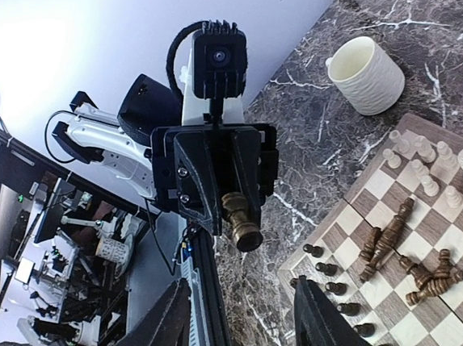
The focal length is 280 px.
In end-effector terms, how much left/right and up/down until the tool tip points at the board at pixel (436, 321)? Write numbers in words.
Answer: Seven inches right and five inches down
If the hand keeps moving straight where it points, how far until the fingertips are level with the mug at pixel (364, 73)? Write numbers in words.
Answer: Twelve inches
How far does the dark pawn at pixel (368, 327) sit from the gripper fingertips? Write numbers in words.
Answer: Eight inches
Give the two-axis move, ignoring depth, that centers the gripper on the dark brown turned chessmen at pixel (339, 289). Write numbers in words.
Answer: Four inches right and six inches down
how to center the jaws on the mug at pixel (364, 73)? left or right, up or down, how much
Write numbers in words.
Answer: Seven inches right and one inch up
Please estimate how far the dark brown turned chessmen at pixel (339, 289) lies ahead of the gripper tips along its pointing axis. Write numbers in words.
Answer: Five inches
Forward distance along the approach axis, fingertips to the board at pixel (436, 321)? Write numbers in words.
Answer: One inch
